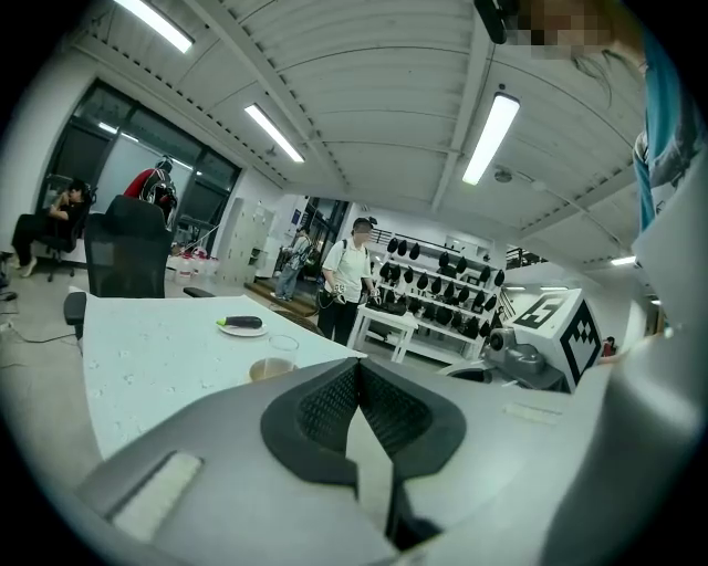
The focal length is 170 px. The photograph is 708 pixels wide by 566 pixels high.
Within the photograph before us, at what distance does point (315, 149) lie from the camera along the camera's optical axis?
2.100m

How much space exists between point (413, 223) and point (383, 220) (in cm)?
110.5

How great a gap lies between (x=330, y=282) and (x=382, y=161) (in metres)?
2.123

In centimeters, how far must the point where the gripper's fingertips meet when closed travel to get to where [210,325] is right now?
57.6

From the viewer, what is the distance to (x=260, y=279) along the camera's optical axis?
377.8 cm

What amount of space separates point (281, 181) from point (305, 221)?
133.9cm

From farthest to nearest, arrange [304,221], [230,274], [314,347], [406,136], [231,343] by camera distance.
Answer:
[304,221], [230,274], [406,136], [314,347], [231,343]

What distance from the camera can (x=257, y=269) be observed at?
11.738 ft

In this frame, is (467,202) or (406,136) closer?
(406,136)

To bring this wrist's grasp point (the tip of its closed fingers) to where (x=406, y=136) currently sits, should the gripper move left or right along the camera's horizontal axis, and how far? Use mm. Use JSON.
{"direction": "right", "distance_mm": 614}

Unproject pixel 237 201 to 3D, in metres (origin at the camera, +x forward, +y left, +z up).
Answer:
(2.817, 2.428, 1.554)

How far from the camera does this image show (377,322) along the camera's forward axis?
8.917ft

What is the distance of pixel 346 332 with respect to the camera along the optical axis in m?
1.833

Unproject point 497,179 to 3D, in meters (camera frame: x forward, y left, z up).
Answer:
(1.318, -1.513, 1.055)

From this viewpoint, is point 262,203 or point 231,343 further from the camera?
point 262,203

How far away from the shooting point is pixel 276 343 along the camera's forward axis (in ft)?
0.985

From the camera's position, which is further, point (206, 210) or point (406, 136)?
point (206, 210)

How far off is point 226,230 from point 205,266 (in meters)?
0.852

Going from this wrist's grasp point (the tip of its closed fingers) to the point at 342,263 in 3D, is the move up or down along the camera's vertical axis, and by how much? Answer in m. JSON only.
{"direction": "up", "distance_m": 0.193}

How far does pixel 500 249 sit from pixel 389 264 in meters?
2.313

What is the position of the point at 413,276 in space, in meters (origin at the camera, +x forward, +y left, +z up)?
(2.549, -0.895, 0.012)

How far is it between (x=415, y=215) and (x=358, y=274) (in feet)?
7.539

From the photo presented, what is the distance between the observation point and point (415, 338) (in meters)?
3.097

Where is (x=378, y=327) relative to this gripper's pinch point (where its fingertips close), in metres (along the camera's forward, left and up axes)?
(2.590, -0.369, -0.784)

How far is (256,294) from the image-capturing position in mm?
3047

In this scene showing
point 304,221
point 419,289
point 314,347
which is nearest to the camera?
point 314,347

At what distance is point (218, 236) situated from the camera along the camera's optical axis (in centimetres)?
290.5
